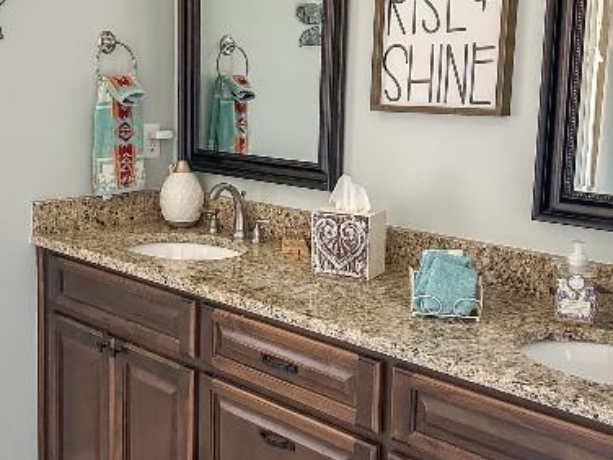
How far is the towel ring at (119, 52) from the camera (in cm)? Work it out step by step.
Edges: (110, 29), (110, 75)
Actual size ≈ 15.2 cm
Size in the image = 75 - 29 = 46 px
Focal length ≈ 880 px
Distance from the camera = focal length × actual size / size in the image = 880 × 15.2 / 46 = 290.8 cm
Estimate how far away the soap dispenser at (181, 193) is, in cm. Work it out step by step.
Edges: (182, 159), (182, 227)
Actual size ≈ 22.7 cm
Size in the image = 227 - 159 = 68 px
Distance from the camera = focal length × actual size / size in the image = 880 × 22.7 / 68 = 293.8 cm
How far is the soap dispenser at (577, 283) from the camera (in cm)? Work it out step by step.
Edges: (575, 243), (575, 322)
Actual size ≈ 17.7 cm
Size in the image = 322 - 243 = 79 px
Distance from the camera = focal length × actual size / size in the image = 880 × 17.7 / 79 = 197.2 cm
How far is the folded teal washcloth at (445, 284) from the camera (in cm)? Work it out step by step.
Edges: (445, 249), (445, 320)
Actual size ≈ 15.9 cm
Size in the image = 320 - 249 = 71 px
Distance from the camera = focal length × actual size / size in the image = 880 × 15.9 / 71 = 197.1 cm
